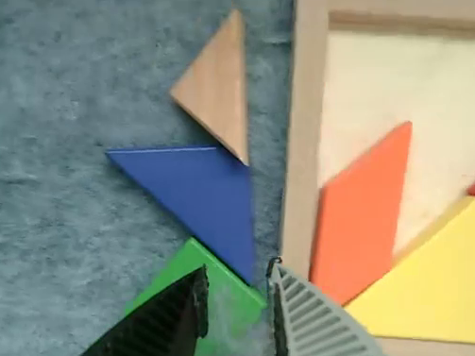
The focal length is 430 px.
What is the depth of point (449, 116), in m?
0.143
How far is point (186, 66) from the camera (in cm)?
14.3
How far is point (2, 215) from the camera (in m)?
0.150
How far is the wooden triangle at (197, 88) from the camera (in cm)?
14.1
